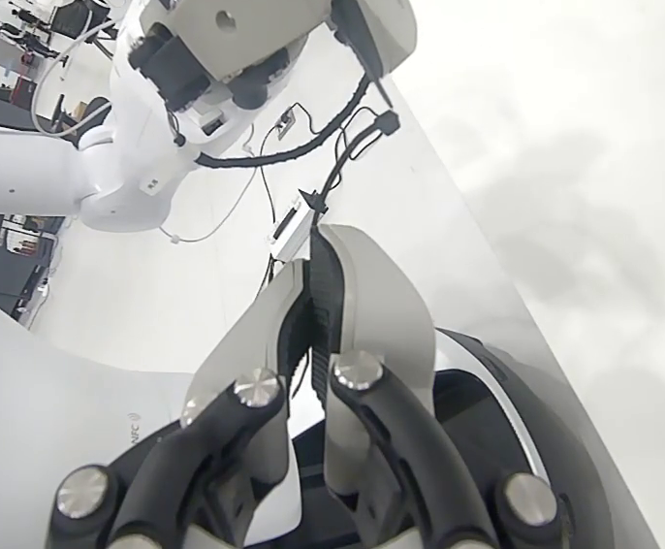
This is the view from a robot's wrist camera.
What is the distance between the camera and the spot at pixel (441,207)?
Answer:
51.2 in
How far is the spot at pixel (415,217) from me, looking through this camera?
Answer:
53.2 in
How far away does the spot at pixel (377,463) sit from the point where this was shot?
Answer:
3.2 in
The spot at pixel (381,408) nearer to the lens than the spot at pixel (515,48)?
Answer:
yep
